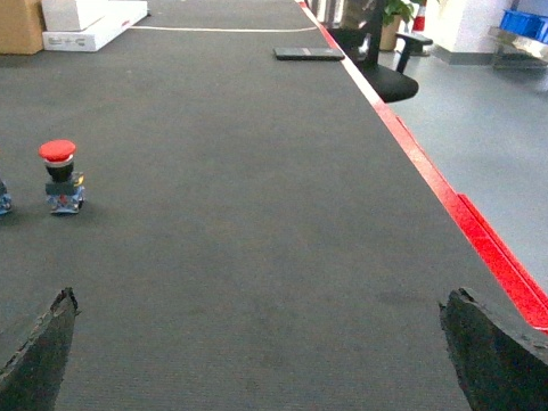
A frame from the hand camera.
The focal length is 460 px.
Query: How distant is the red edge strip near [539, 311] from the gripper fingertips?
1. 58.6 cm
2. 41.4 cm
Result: 2
